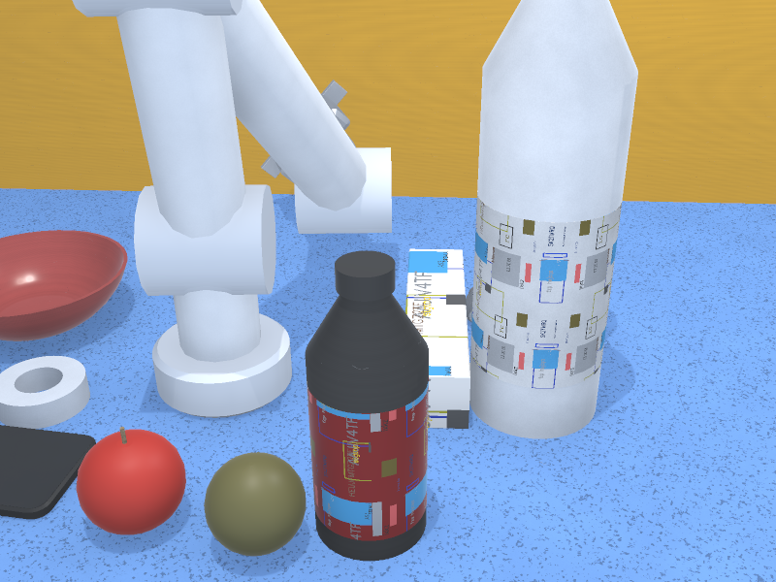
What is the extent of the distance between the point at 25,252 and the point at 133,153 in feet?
1.25

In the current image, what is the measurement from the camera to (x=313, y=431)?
0.46m

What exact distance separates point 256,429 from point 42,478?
0.14m

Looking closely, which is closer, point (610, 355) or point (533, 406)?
point (533, 406)

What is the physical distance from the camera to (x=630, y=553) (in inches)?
18.95

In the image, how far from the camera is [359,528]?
1.533ft

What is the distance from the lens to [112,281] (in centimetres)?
67.7

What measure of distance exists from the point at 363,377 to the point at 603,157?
0.616 feet

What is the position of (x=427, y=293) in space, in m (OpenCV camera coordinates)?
(0.030, 0.002, 0.662)

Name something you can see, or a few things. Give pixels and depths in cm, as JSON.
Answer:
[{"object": "bottle", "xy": [368, 415], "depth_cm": 43.2}]

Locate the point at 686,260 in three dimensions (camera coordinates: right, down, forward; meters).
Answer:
(0.276, -0.028, 0.803)

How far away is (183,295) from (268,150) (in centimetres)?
12.9

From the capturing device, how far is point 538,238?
1.656 feet

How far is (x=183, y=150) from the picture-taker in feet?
1.65

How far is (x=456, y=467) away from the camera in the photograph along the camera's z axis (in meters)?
0.55

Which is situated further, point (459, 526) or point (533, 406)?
point (533, 406)

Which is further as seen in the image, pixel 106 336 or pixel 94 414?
pixel 106 336

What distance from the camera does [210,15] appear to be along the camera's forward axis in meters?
0.46
